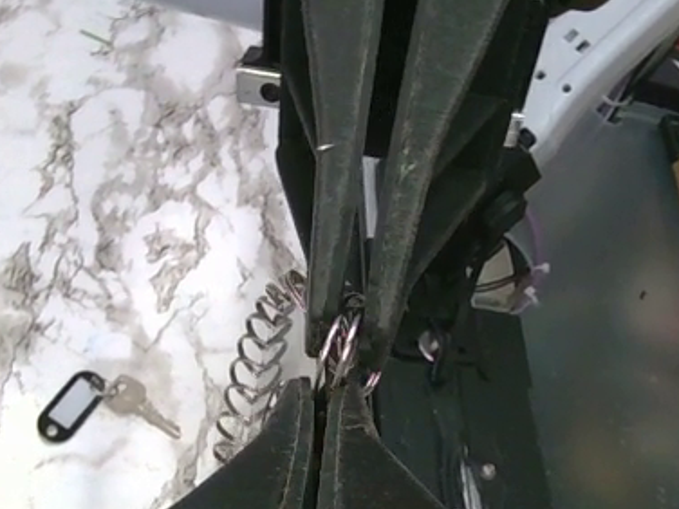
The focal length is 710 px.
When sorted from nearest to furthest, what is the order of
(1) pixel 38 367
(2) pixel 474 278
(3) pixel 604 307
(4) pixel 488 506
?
(1) pixel 38 367 → (4) pixel 488 506 → (2) pixel 474 278 → (3) pixel 604 307

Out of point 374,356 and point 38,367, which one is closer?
point 374,356

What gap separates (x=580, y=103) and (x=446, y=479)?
0.26 meters

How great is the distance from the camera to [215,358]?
1.529 ft

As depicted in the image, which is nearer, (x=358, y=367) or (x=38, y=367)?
(x=358, y=367)

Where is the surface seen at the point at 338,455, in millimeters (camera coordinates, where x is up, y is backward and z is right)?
(-29, -98, 0)

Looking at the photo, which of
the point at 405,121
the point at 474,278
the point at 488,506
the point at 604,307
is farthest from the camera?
the point at 604,307

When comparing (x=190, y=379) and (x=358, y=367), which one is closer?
(x=358, y=367)

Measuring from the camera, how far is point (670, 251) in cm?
68.3

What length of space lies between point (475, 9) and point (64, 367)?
36.8 centimetres

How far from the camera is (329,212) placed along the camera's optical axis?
0.456ft

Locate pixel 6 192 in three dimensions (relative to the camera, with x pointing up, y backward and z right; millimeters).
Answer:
(42, -496, -230)

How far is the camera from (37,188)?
506 mm

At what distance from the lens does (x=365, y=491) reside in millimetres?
85

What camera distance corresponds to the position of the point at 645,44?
43.8 centimetres

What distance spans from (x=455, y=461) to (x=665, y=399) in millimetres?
211

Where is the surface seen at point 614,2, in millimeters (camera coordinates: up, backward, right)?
(152, -435, 167)

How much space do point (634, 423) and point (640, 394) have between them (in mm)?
30

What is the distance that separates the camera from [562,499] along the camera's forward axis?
477mm

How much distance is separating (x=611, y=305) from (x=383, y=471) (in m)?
0.57

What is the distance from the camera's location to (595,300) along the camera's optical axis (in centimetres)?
61.0

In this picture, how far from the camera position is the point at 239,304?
49.8 cm

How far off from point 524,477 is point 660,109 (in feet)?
1.79
